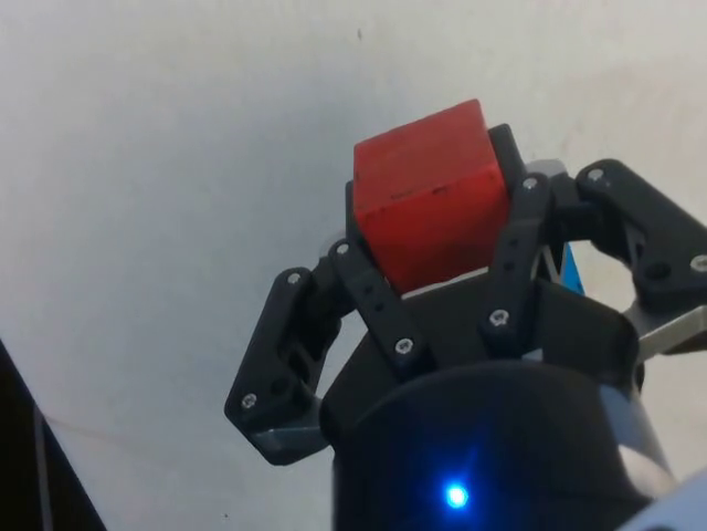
Which sits further from the lens, the spot at pixel (135, 315) or the spot at pixel (245, 25)?
the spot at pixel (135, 315)
am i right that the spot at pixel (62, 58) is further from camera than the spot at pixel (212, 455)
Write 1 for yes and 0 for no.
0
Let me know whether the spot at pixel (35, 170) is farther from the camera than 22 centimeters. Write 1 for yes and 0 for no.
1
